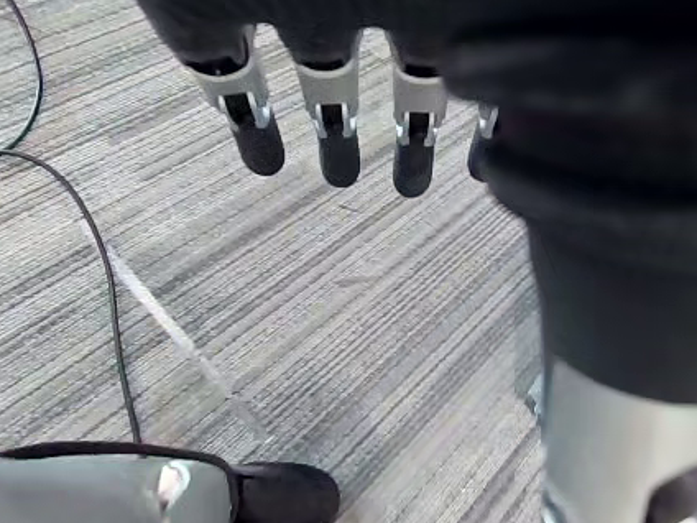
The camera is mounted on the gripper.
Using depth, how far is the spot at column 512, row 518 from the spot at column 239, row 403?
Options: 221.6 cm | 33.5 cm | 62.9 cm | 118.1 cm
33.5 cm
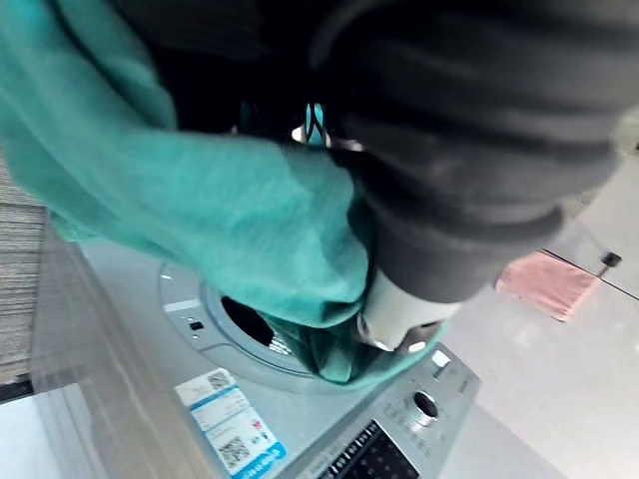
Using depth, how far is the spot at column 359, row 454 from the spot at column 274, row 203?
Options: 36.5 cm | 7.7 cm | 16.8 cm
36.5 cm
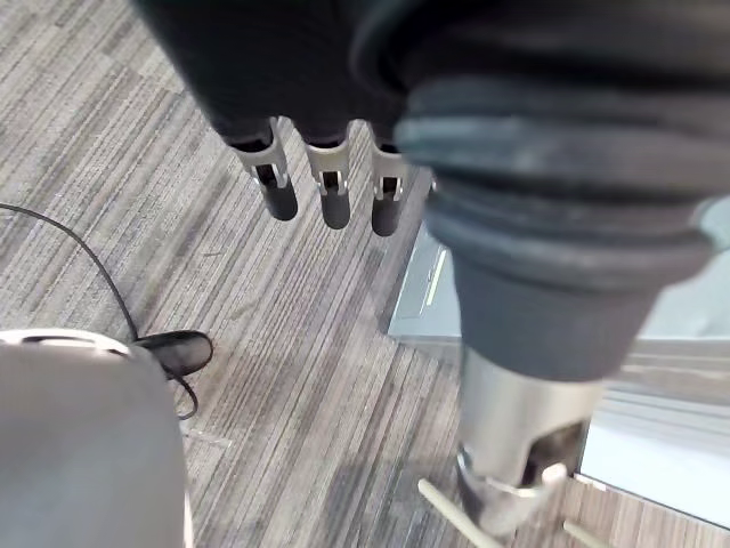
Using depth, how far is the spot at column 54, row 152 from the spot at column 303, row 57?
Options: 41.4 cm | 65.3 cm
65.3 cm
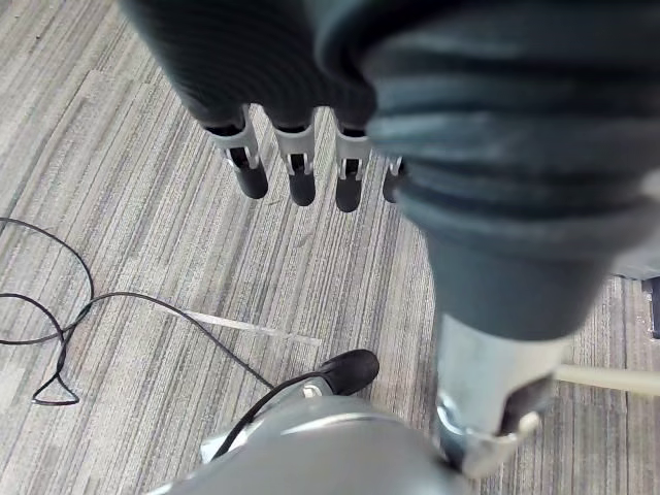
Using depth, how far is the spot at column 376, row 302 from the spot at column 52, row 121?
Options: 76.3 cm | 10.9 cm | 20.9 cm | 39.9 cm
76.3 cm
